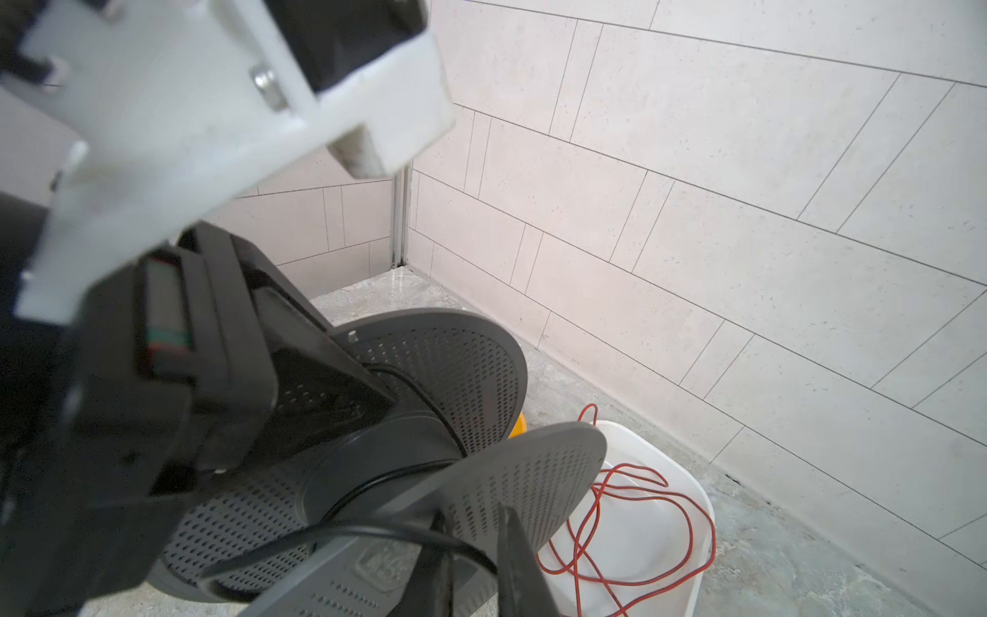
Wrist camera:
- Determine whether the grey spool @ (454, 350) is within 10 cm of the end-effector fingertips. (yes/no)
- yes
